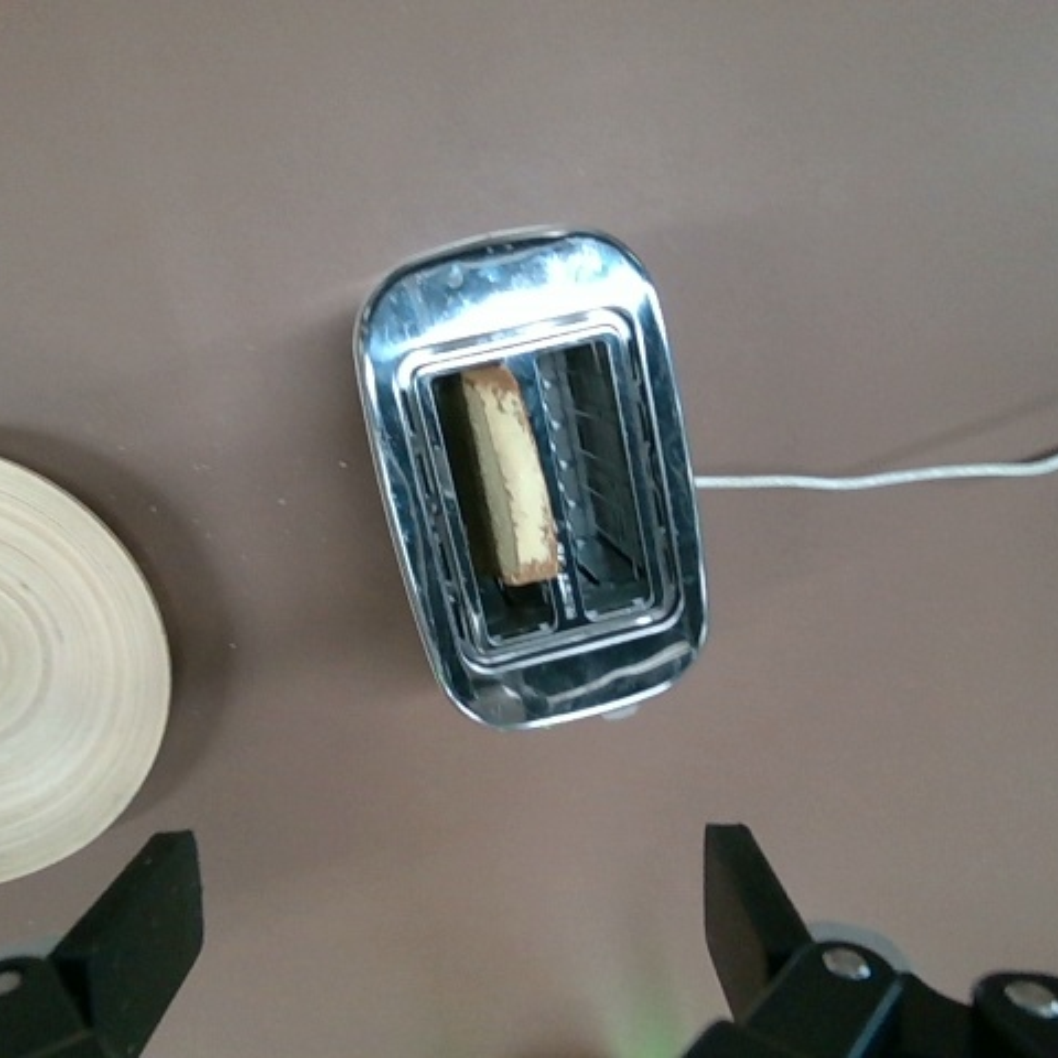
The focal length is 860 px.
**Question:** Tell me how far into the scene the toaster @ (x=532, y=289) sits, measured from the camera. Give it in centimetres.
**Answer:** 40.2 centimetres.

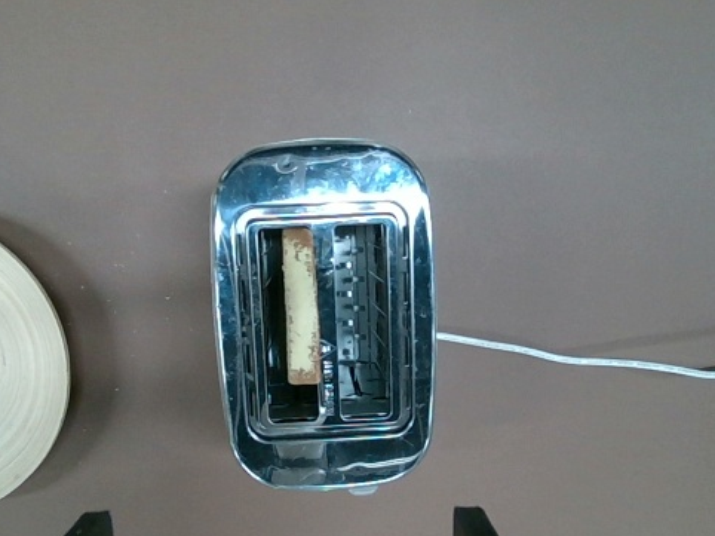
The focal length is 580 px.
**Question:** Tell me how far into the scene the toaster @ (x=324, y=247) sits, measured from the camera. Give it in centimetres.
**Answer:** 39.6 centimetres.

